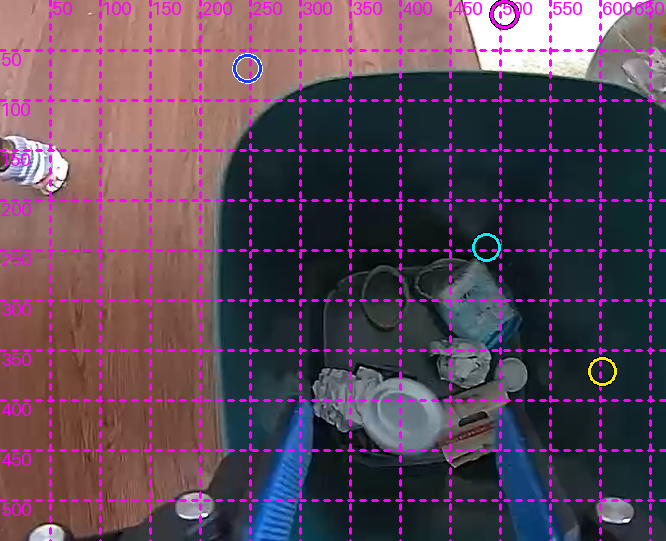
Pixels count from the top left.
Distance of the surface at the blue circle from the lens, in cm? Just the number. 53.3
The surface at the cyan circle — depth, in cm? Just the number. 42.3
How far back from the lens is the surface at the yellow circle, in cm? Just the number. 30.5
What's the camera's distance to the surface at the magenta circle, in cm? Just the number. 53.2
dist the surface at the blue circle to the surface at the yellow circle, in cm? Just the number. 46.7
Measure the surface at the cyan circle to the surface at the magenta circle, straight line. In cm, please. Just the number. 32.0
